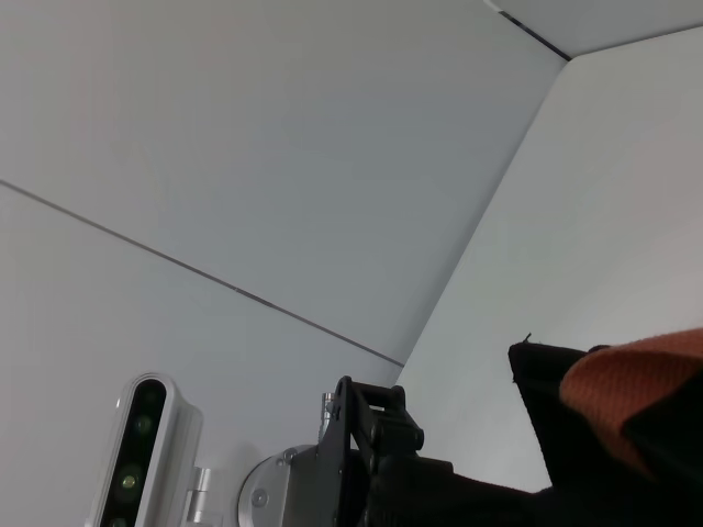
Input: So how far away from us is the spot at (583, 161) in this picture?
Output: 24.6 inches
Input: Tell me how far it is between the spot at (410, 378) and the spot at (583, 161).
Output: 11.7 inches
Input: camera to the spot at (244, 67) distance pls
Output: 26.4 inches
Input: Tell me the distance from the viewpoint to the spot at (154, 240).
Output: 26.7 inches
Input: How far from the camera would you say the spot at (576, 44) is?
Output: 27.4 inches
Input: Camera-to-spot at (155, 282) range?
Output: 27.0 inches
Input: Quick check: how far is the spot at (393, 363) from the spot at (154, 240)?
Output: 11.9 inches
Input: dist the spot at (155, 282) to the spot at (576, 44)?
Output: 19.7 inches
